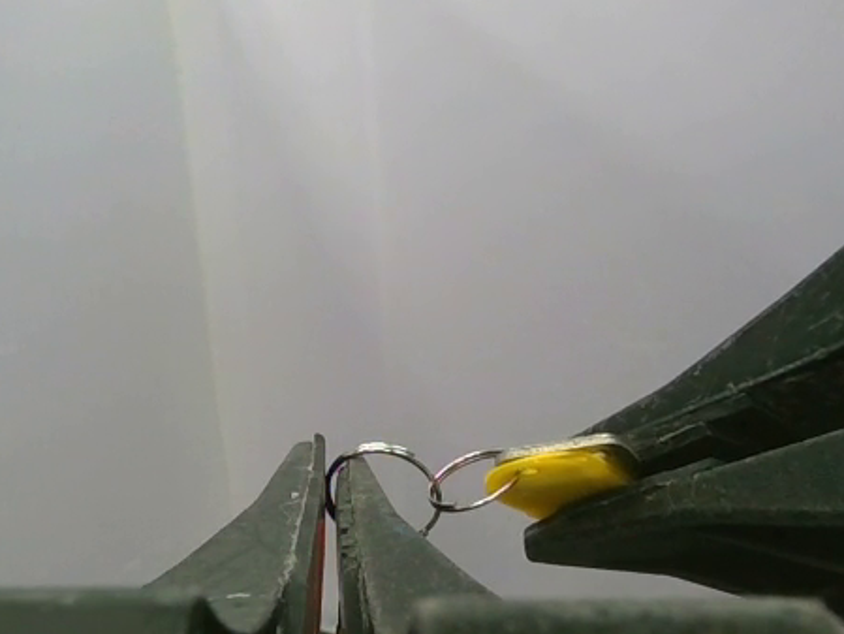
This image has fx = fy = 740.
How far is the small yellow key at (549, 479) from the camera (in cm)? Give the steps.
Real size ≈ 2.7 cm
Opposite edges: (487, 490), (636, 465)
Size in pixels = sqrt((636 - 487)^2 + (490 - 465)^2) = 151 px
Distance = focal length * real size / size in pixels = 740 * 2.7 / 151 = 13.2 cm
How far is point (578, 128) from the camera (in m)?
0.594
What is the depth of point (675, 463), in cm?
13.3
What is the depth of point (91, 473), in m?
0.749
